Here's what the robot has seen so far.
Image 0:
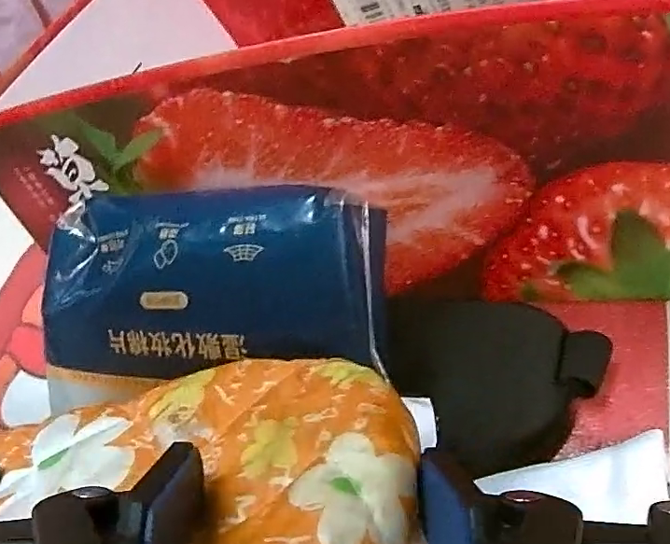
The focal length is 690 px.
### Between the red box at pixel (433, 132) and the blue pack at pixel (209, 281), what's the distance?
9.2cm

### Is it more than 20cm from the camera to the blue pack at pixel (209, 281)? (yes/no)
yes

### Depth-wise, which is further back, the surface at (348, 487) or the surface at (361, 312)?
the surface at (361, 312)

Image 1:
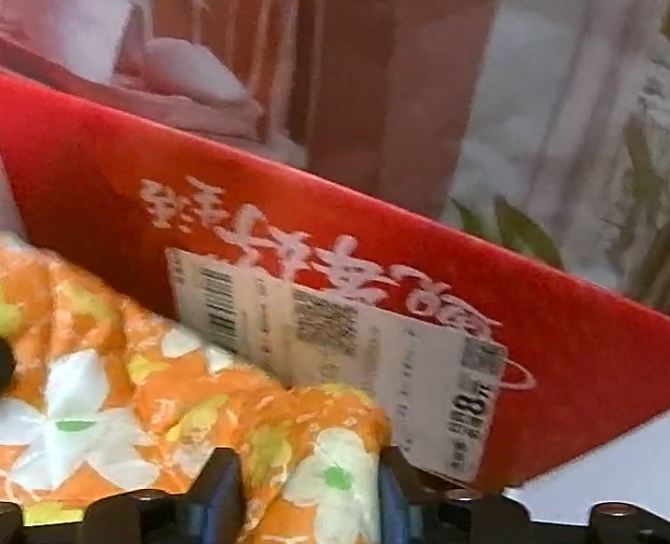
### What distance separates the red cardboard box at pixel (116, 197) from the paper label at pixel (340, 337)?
10.1cm

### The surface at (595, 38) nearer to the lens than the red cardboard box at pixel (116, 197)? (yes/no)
no

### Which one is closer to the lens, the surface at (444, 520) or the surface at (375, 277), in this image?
the surface at (444, 520)

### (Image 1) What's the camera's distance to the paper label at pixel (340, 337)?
25.0cm

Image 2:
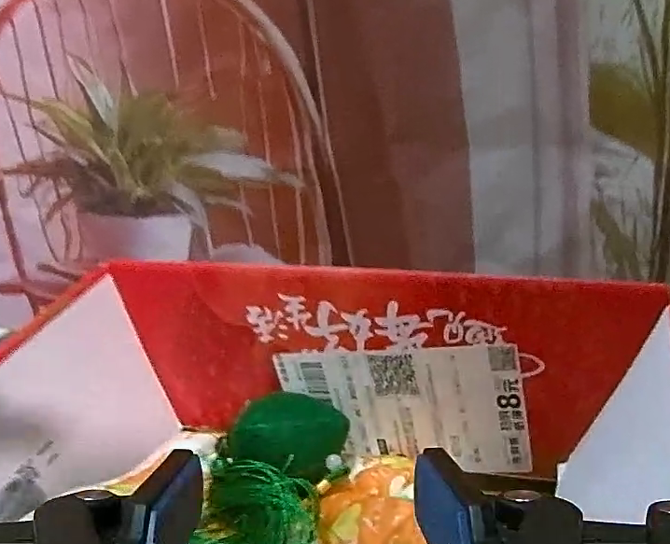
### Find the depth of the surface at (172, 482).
10.7cm

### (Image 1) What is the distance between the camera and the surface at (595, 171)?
41.1cm

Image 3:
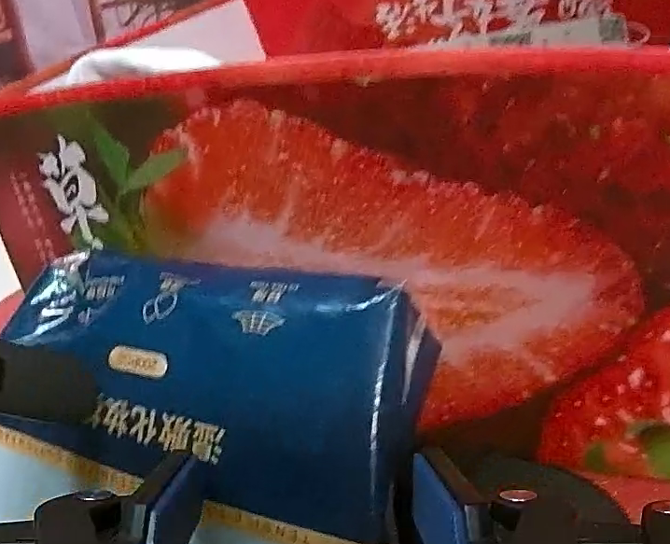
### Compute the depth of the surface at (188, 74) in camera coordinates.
19.1cm

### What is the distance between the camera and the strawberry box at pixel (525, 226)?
16.9cm

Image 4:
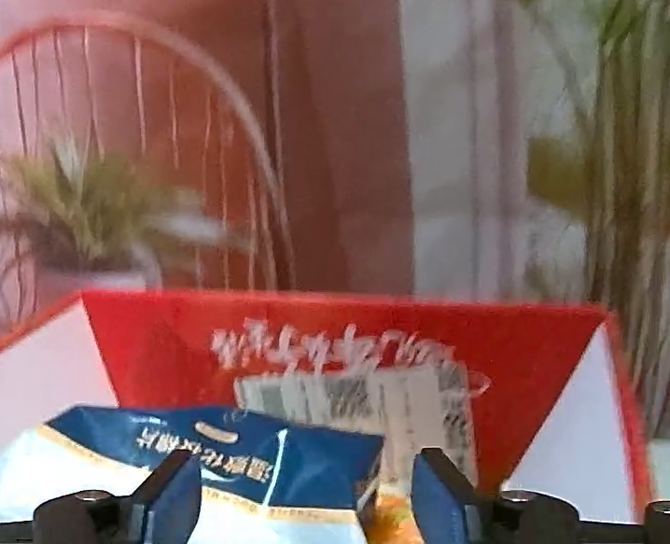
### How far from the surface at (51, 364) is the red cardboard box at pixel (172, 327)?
7.4cm

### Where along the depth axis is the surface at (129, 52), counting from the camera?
59.6cm

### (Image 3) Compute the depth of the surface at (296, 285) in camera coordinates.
17.8cm

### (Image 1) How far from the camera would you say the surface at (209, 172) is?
23.1cm

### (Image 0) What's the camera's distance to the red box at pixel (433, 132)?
22.2cm

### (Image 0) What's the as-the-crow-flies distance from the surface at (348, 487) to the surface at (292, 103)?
14.4cm

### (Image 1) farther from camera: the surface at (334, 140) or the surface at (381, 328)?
the surface at (334, 140)

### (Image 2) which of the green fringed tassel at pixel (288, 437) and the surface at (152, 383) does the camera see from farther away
the surface at (152, 383)

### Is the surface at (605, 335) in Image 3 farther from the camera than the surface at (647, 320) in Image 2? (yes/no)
no

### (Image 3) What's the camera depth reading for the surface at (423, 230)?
18.3cm

